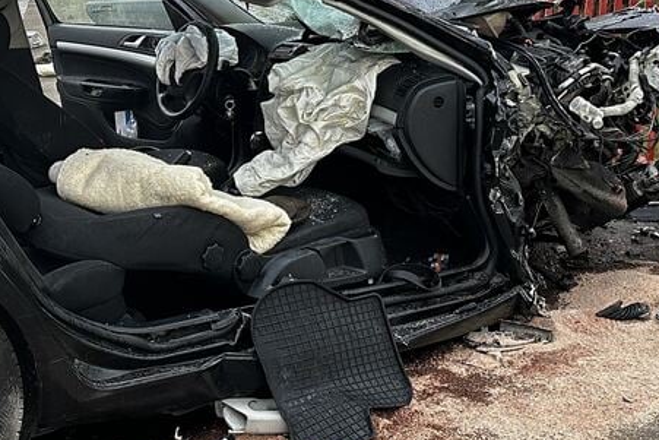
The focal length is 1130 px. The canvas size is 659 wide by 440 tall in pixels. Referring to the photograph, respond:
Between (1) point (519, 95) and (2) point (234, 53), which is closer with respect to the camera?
(1) point (519, 95)

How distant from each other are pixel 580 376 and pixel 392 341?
0.75m

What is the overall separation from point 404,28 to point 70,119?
52.7 inches

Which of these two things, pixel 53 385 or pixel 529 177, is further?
pixel 529 177

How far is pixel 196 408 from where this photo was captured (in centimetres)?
351

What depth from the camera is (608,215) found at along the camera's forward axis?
462 centimetres

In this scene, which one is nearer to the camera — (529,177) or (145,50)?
(529,177)

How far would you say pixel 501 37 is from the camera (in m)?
4.51

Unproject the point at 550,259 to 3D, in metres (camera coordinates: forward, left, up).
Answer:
(4.89, -0.92, -0.16)

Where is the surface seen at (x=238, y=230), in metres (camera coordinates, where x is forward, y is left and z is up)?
(3.78, 0.30, -0.03)

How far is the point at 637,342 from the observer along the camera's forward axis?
14.4 feet

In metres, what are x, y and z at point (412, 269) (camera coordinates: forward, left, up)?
(4.17, -0.30, -0.18)

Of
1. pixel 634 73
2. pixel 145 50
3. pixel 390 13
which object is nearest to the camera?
pixel 390 13

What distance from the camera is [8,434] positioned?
3.00m

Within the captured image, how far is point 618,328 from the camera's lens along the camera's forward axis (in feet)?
14.9

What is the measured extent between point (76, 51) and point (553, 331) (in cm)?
316

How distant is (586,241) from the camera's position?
5.45 meters

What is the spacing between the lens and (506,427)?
3.69m

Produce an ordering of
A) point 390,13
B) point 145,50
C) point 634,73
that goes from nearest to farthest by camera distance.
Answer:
point 390,13 < point 634,73 < point 145,50

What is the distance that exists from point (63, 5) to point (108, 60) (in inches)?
20.5

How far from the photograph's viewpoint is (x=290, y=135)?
13.9ft

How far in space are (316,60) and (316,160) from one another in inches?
16.2

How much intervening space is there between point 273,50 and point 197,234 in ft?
4.24
